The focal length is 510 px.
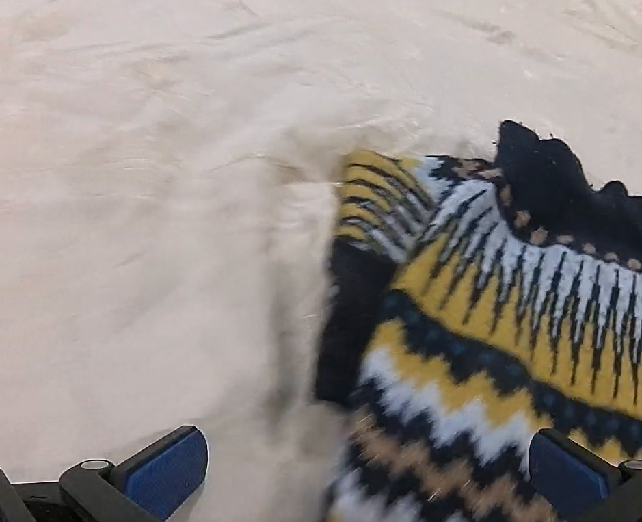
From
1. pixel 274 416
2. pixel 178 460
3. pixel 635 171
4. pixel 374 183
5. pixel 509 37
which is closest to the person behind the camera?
pixel 178 460

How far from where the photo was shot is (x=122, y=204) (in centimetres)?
20.3

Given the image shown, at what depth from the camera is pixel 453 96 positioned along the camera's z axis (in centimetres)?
32.2

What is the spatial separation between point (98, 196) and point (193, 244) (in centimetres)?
5.1

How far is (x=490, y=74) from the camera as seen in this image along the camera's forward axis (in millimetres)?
365

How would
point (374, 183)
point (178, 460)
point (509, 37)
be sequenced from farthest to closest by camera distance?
point (509, 37) > point (374, 183) > point (178, 460)

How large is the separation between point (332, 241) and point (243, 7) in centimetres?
22.7

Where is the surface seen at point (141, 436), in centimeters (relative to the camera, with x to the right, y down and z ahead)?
(-5.5, 5.1, 14.0)

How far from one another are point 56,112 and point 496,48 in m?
0.362

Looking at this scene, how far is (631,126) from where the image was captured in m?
0.393

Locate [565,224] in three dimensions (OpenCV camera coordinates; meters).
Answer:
(0.129, -0.022, 0.249)

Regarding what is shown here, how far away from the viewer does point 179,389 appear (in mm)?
155

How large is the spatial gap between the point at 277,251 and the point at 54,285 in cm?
8.9

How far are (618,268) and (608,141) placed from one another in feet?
0.566

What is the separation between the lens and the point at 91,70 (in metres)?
0.257

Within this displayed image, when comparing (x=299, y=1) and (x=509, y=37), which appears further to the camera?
(x=509, y=37)

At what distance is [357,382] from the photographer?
0.554ft

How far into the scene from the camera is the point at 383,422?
0.154 meters

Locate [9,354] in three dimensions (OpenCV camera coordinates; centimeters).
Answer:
(-10.4, 2.8, 14.4)

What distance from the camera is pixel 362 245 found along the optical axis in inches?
8.34

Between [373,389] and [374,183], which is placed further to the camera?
[374,183]

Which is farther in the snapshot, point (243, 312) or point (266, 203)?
point (266, 203)

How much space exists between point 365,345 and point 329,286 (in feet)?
0.105
